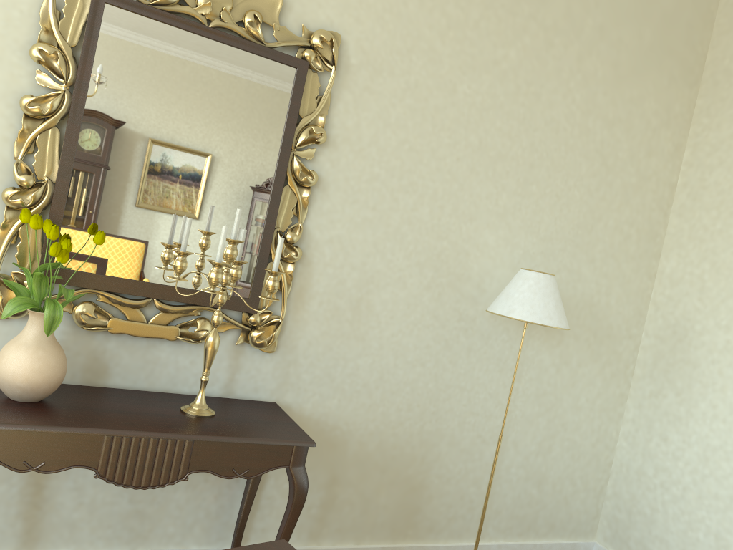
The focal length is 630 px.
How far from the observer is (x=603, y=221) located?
11.3 ft

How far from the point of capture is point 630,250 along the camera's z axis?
11.7 feet

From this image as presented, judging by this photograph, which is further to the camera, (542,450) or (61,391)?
(542,450)

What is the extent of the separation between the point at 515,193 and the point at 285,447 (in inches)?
67.9

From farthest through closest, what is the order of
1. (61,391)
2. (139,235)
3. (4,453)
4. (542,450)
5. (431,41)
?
(542,450), (431,41), (139,235), (61,391), (4,453)

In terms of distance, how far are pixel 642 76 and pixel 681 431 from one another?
1914 millimetres

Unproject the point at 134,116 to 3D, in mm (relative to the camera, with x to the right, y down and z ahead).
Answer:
(-846, -579, 2319)

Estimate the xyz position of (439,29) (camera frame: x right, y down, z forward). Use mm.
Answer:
(328, -1108, 2868)

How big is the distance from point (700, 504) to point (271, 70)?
294 centimetres

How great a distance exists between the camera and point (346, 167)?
9.05 ft

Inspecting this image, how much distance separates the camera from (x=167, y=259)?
2432 mm

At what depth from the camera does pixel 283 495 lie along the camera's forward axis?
9.27 feet

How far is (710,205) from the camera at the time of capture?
3.45 metres

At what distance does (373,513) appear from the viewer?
304 centimetres

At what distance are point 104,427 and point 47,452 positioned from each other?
166 mm

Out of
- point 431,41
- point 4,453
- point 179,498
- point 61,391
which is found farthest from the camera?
point 431,41

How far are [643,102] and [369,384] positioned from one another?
2149mm

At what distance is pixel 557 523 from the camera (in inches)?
141

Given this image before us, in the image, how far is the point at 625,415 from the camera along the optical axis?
3.70 m

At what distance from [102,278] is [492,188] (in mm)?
1814

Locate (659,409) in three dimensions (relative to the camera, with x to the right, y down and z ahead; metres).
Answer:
(1.62, 0.75, 3.51)

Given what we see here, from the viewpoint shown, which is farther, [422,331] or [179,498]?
[422,331]

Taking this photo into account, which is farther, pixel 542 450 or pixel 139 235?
pixel 542 450
